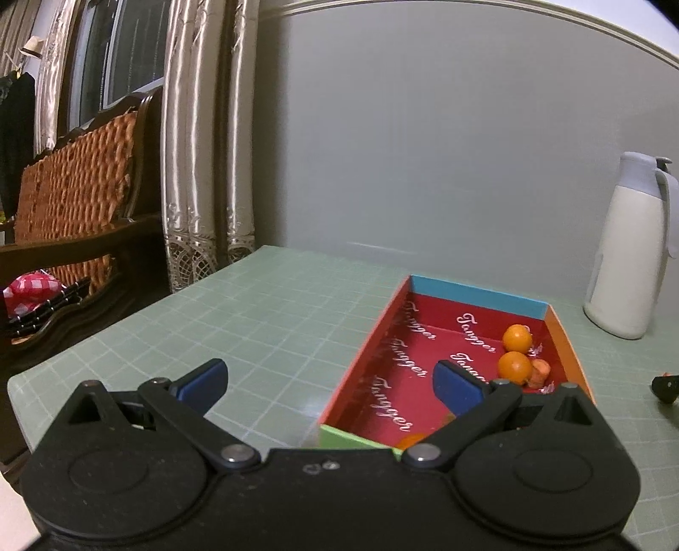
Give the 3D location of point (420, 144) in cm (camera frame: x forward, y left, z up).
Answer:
(50.1, -15.4, 25.3)

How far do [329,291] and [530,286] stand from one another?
14.60 inches

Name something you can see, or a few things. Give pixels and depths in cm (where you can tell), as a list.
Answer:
- wicker chair [71,221]: 70.6 cm
- red box [378,364]
- green grid mat [254,323]: 34.6 cm

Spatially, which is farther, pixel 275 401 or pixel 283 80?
pixel 283 80

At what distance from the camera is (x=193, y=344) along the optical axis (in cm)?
29.6

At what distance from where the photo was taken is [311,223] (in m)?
0.64

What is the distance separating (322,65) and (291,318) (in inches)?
19.65

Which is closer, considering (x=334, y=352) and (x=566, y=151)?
(x=334, y=352)

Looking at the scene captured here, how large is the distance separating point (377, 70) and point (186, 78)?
1.213 ft

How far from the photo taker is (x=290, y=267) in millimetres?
518

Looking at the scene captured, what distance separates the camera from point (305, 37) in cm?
49.9

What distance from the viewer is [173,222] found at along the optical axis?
0.57 m

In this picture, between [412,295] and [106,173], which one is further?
[106,173]

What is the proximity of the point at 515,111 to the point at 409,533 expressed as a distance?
1.923ft

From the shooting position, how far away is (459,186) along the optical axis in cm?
49.9

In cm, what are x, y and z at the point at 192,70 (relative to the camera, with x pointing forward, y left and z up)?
(45.6, 27.0, 42.0)

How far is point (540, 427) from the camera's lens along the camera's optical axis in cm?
6.1

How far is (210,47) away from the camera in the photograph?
442 millimetres
